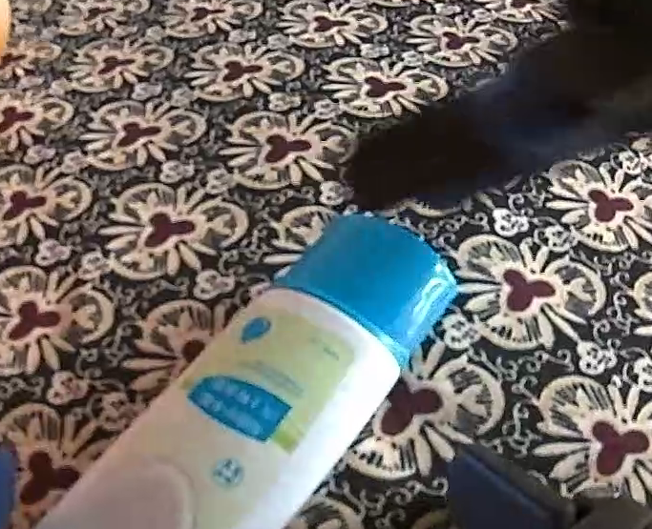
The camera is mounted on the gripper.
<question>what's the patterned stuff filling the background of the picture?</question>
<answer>a floral-patterned fabric or covering</answer>
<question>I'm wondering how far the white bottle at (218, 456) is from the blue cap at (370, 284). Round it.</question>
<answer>The blue cap at (370, 284) and the white bottle at (218, 456) sit about 5 cm from each other.</answer>
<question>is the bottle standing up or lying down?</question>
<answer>lying down</answer>
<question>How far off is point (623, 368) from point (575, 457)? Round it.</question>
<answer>Measured point to point, point (575, 457) and point (623, 368) are 3 cm apart.</answer>
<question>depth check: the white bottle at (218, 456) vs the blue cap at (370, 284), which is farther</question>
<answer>Of the white bottle at (218, 456) and the blue cap at (370, 284), the camera is farther from the blue cap.</answer>
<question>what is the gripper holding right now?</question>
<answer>nothing that i can see</answer>
